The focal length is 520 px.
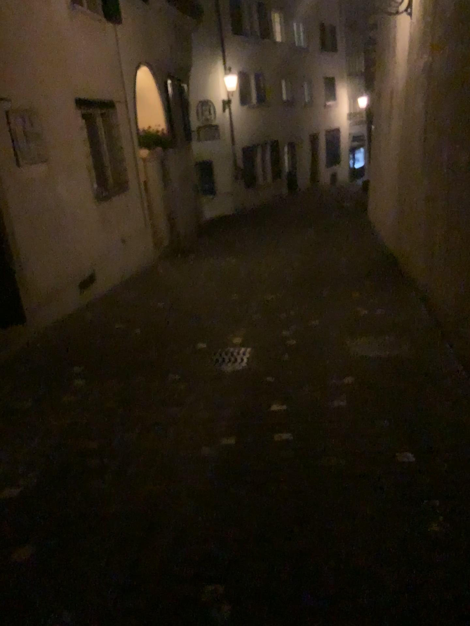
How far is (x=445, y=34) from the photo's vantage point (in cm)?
428

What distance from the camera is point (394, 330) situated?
4895 millimetres

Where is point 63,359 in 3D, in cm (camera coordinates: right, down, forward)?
(-154, 48, 476)

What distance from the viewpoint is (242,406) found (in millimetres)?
3586

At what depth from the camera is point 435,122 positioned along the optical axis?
455 cm

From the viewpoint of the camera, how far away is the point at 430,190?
15.7 feet

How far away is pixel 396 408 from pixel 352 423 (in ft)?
1.10

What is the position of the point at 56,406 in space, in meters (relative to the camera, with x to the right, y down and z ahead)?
(-1.27, 0.72, 3.75)

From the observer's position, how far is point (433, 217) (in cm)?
476

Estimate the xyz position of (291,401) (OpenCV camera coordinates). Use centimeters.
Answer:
(39, 65, 358)

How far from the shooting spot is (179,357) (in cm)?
466

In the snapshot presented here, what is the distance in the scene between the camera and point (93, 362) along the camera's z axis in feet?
15.2

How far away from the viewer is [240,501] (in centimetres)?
249

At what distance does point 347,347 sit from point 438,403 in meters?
1.35
